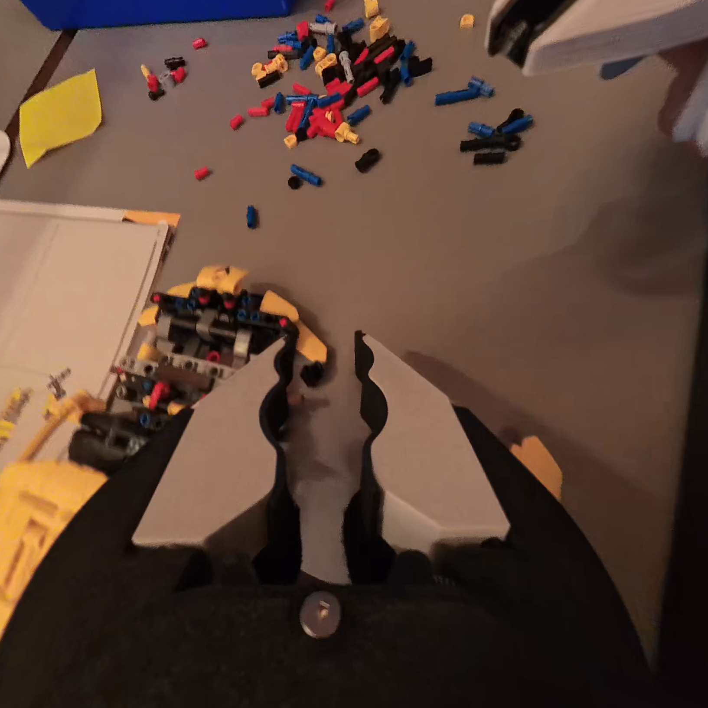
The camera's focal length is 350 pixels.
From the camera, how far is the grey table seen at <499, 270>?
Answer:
about 191 millimetres
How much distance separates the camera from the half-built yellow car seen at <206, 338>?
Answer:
about 180 millimetres
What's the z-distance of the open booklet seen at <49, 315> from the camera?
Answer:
about 228 millimetres
